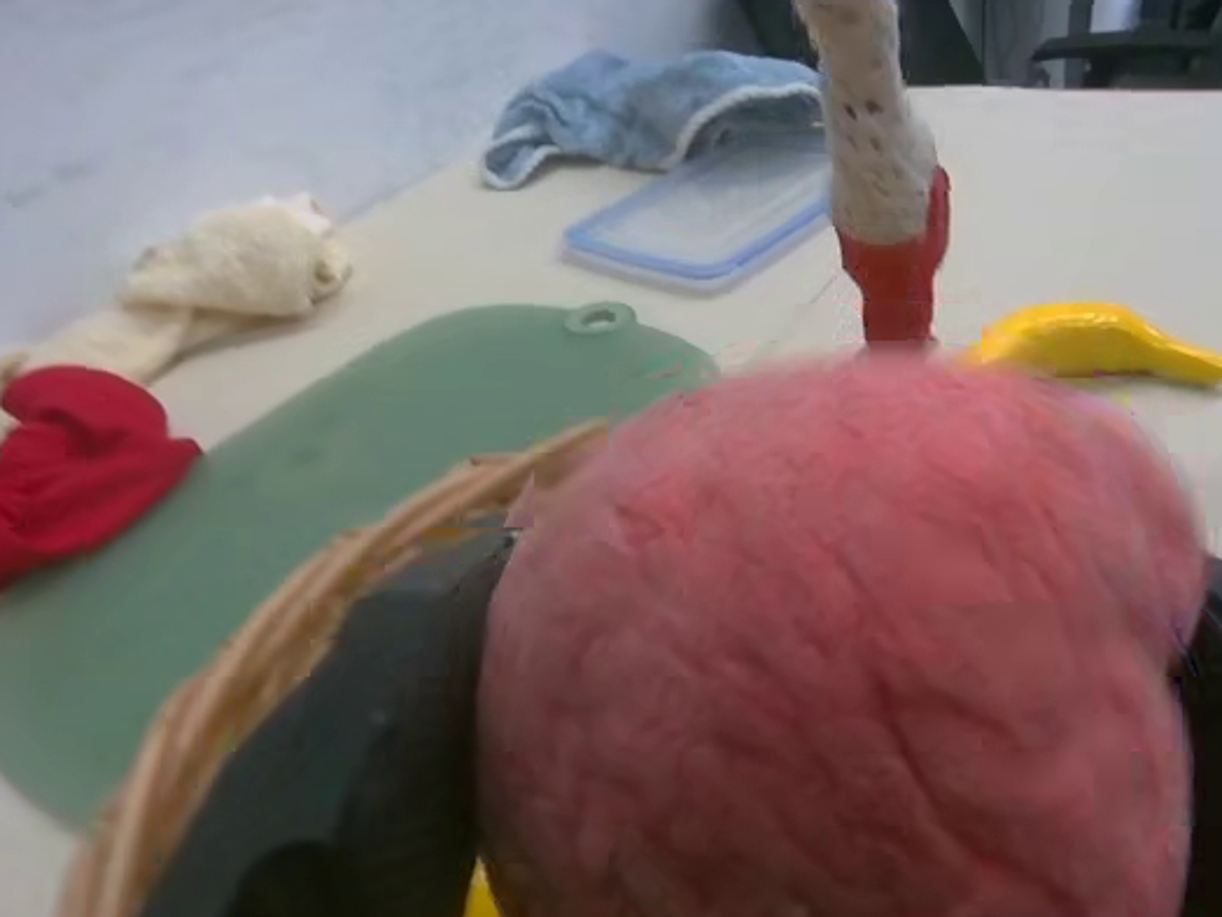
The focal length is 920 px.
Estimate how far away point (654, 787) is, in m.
0.06
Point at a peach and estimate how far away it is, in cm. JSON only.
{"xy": [847, 698], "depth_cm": 6.1}
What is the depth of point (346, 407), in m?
0.50
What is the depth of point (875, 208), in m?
0.17
